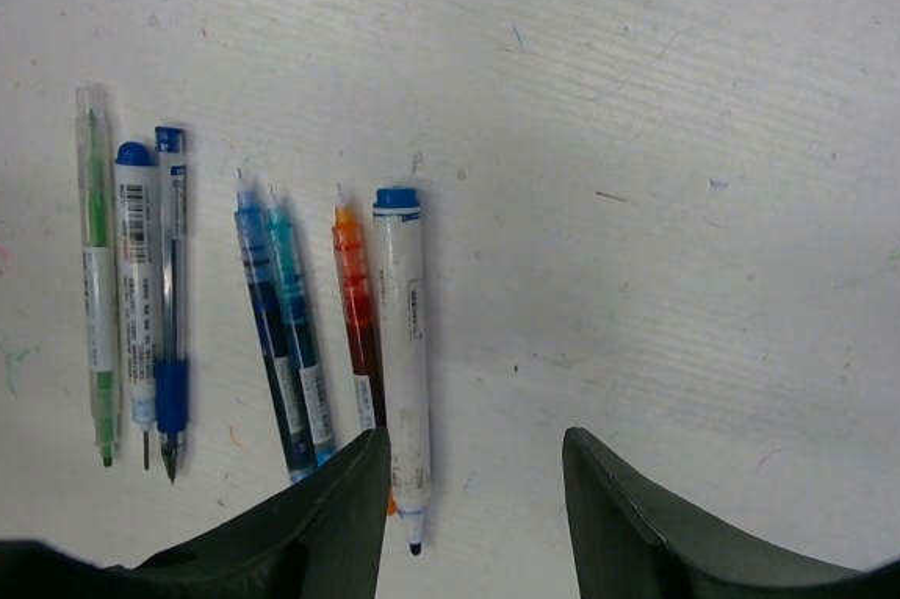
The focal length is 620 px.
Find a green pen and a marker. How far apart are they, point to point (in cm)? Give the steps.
Green pen: at (90, 97), depth ~ 20.3 cm
Marker: at (396, 210), depth ~ 19.2 cm
Gap in the image plane ~ 11.2 cm
Depth gap = 20.3 - 19.2 = 1.1 cm
Straight-line distance = sqrt(gap in the image plane**2 + depth gap**2) = sqrt(11.2**2 + 1.1**2) = 11.3 cm
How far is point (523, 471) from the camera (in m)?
0.228
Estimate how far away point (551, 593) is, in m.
0.243
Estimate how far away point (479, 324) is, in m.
0.213
